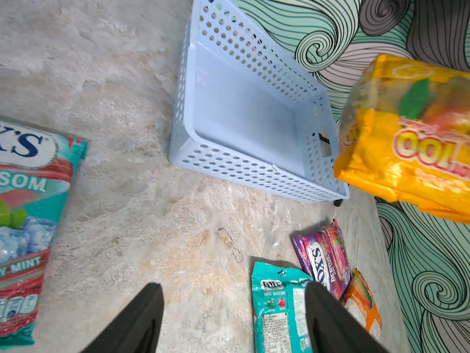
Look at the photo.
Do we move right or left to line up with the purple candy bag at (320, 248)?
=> For the purple candy bag at (320, 248), it's right.
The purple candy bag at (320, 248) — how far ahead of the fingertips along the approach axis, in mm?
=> Something like 215 mm.
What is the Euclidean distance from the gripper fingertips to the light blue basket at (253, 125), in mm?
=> 329 mm away.
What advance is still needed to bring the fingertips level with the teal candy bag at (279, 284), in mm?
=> About 140 mm, forward only.
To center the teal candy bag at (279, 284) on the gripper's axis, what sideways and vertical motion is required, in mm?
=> You'd move 70 mm right and 183 mm down.
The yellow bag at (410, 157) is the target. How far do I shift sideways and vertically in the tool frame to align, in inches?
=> The gripper should go 6.6 in right and 0.8 in up.
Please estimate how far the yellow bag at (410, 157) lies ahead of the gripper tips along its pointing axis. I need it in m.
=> I'd say 0.113 m.
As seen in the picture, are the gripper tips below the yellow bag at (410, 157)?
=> Yes.
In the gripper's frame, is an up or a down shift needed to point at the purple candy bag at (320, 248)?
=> You'd move down.
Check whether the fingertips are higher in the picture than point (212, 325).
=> Yes.
